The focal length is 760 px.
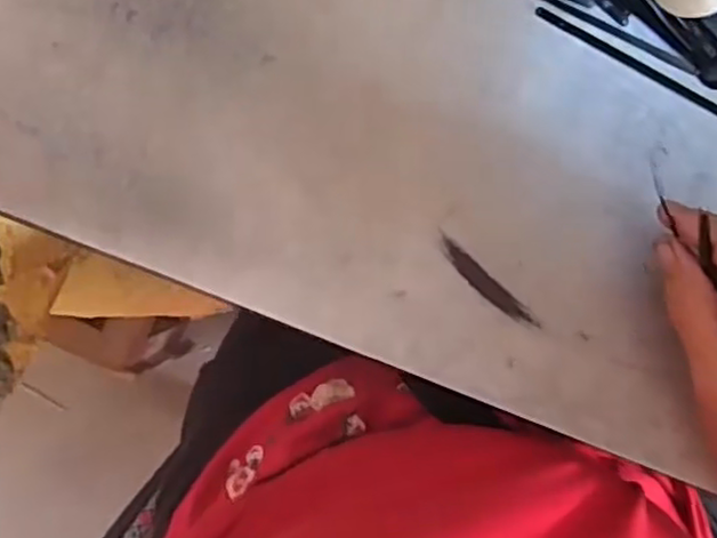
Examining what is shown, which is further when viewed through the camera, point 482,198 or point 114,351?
point 114,351

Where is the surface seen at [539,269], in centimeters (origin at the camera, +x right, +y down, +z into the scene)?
(8.4, 0.0, 34.0)

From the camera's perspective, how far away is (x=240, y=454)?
0.44 metres

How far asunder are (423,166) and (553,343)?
0.328ft

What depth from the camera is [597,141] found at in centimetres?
33.3

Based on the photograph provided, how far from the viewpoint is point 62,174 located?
349mm

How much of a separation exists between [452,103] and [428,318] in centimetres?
9.7

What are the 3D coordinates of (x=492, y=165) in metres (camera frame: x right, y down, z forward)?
(0.062, -0.047, 0.339)

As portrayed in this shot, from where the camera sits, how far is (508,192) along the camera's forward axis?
1.113ft

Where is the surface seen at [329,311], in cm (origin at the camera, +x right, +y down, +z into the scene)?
(-1.1, 1.8, 34.8)

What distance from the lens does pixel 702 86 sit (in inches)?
12.76

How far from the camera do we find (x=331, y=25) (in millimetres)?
335

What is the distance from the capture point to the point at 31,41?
0.35 m

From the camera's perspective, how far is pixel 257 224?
0.35 meters

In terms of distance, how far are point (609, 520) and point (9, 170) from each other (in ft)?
0.97

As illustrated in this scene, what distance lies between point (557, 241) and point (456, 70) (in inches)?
3.54

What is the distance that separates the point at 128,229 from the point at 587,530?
0.23m

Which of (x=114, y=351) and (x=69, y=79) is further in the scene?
(x=114, y=351)

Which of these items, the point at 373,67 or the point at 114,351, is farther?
the point at 114,351

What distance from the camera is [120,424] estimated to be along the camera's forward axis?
111.4cm

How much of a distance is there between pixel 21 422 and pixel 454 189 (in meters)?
0.98
